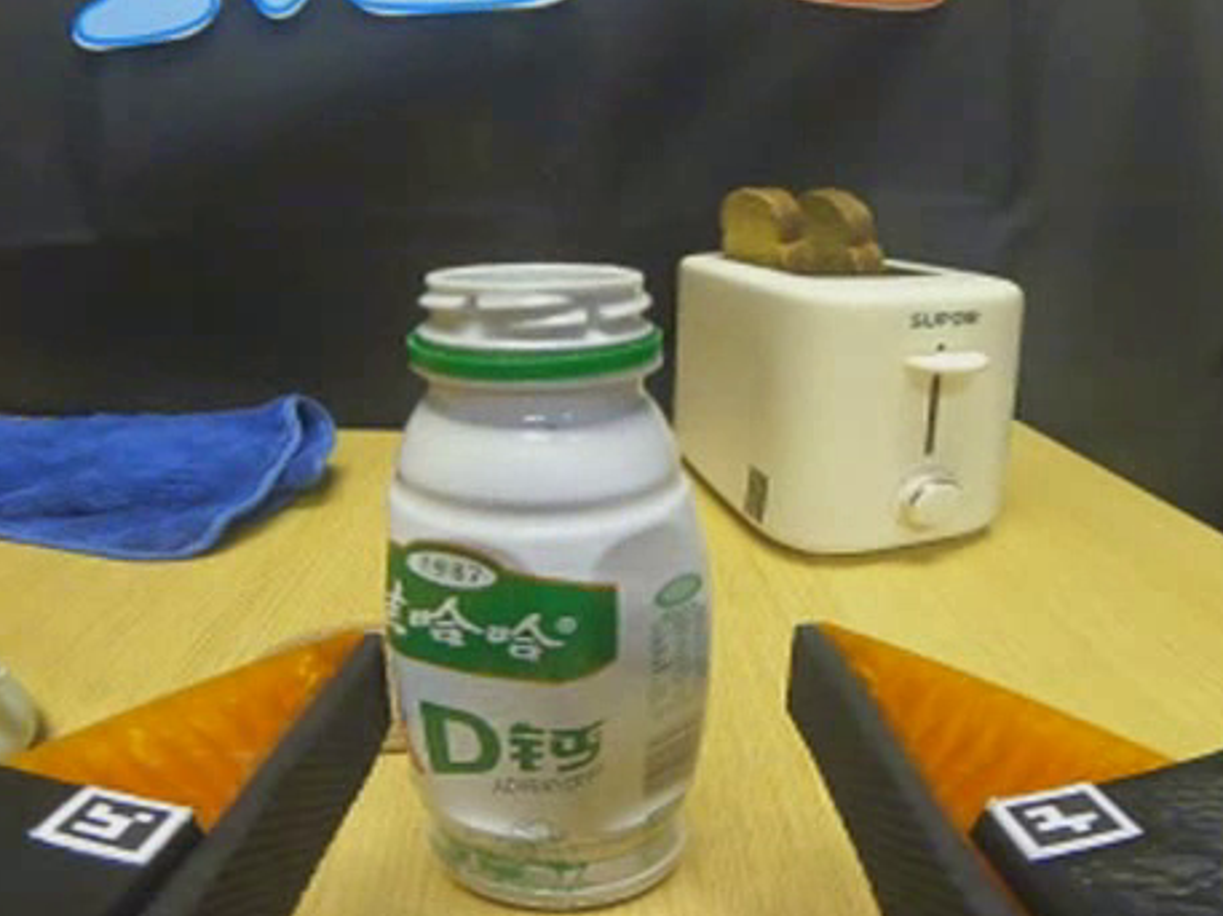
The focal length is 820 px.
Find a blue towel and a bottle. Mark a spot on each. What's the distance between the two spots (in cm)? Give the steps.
Blue towel: pixel (100, 483), depth ≈ 38.4 cm
Bottle: pixel (552, 577), depth ≈ 12.7 cm
Gap across the image ≈ 23.8 cm
Depth gap = 38.4 - 12.7 = 25.7 cm
Straight-line distance = √(gap across the image² + depth gap²) = √(23.8² + 25.7²) = 35.0 cm
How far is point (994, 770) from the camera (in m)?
0.084
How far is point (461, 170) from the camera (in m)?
0.501
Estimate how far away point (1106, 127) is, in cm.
45.6
